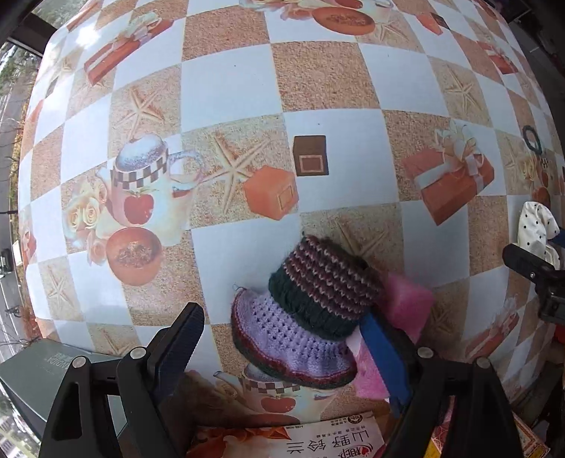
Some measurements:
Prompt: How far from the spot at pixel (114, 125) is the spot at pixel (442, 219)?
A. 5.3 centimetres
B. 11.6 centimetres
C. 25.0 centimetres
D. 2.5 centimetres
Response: C. 25.0 centimetres

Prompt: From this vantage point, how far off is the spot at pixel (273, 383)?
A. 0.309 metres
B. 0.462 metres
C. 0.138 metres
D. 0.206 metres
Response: C. 0.138 metres

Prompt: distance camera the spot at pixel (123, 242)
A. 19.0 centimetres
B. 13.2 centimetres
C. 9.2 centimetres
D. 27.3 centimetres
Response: B. 13.2 centimetres

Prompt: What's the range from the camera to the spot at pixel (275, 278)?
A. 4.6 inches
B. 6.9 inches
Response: A. 4.6 inches

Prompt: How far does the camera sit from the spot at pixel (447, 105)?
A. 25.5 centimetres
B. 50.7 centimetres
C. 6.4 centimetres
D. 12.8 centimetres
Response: D. 12.8 centimetres

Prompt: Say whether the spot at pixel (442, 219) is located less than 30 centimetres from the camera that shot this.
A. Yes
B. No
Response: A. Yes

